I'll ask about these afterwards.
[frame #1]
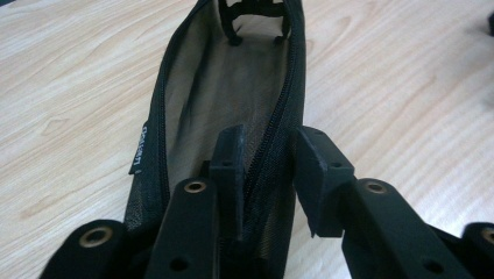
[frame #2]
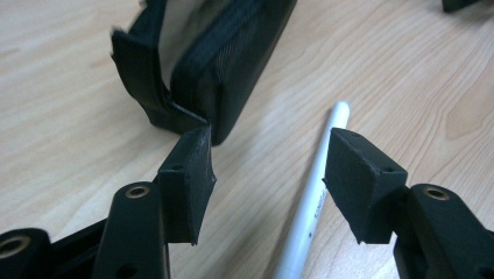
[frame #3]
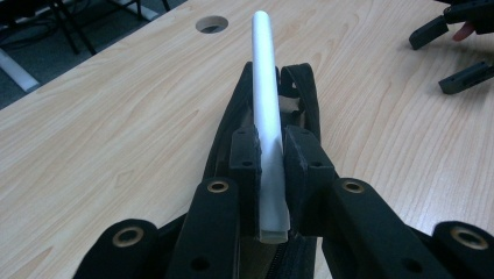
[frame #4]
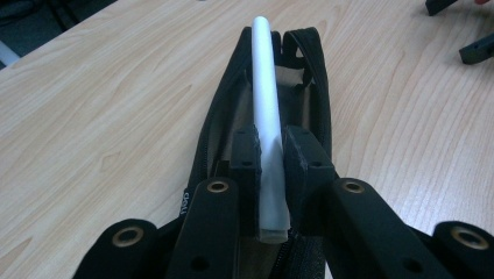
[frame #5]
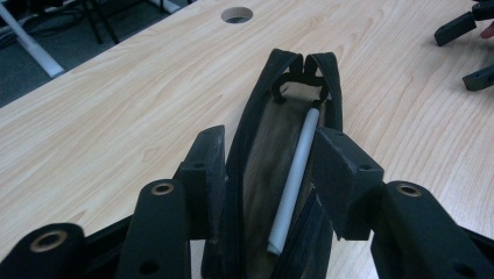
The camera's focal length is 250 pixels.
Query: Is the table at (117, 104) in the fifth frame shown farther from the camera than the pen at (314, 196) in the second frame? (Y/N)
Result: Y
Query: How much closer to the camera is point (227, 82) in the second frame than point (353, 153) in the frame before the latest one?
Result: 3.4 inches
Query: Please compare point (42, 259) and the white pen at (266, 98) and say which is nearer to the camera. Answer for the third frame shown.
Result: the white pen at (266, 98)
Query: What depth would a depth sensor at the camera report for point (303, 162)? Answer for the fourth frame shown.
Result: 3.1 inches
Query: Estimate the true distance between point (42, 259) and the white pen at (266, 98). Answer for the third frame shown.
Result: 8.5 inches
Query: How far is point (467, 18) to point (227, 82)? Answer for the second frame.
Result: 12.0 inches
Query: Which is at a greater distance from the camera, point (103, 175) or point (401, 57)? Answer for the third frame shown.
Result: point (401, 57)
